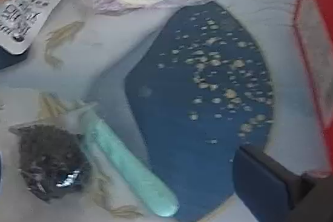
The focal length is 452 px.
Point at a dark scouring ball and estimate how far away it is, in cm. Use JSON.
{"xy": [51, 163], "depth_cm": 23.1}
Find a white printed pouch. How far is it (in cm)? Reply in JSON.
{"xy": [17, 2], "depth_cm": 34.3}
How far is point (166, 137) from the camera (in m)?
0.275
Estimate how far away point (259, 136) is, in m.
0.273
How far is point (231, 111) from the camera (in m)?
0.287
